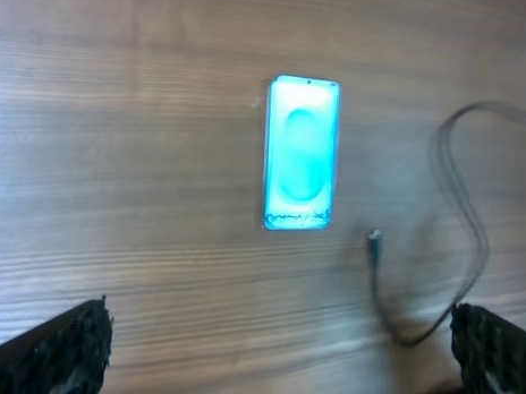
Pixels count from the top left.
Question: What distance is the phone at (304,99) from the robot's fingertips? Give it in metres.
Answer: approximately 0.290 m

